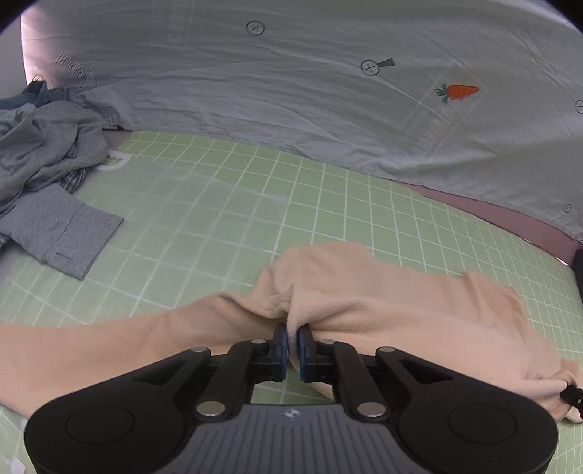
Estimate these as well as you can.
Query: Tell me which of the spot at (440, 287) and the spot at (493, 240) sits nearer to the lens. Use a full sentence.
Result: Looking at the spot at (440, 287) and the spot at (493, 240), the camera sits closer to the spot at (440, 287).
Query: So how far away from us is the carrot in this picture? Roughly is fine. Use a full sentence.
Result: In this image, the depth of the carrot is roughly 290 millimeters.
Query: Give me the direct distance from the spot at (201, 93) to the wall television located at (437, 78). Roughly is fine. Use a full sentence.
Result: There isn't a wall television in this view.
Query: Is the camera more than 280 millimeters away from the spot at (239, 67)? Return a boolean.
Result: true
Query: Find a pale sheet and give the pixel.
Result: (291, 91)
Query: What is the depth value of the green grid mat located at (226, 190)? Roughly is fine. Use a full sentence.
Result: The green grid mat located at (226, 190) sits 346 millimeters from the camera.
